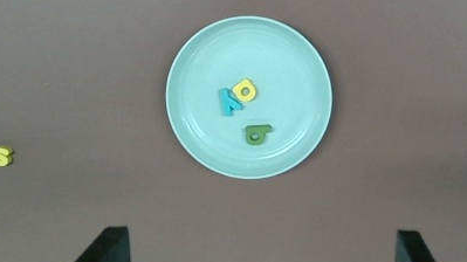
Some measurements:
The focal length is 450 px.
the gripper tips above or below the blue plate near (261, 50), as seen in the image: below
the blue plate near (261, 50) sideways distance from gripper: 2.8 cm left
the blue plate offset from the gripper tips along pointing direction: 39.6 cm
